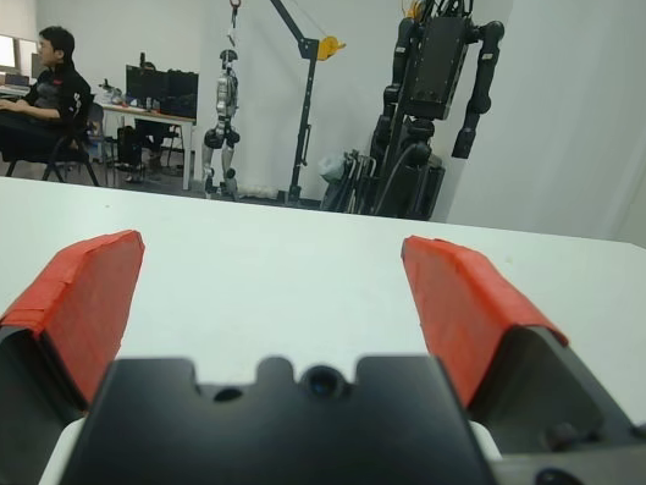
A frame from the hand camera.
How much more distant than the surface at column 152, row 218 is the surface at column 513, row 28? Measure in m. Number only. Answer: 2.41
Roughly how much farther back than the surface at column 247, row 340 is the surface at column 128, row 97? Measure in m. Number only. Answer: 3.13
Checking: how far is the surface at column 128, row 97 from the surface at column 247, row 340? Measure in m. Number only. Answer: 3.88
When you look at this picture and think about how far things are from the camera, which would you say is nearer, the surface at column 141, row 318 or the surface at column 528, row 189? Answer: surface at column 141, row 318
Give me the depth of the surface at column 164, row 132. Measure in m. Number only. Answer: 3.53
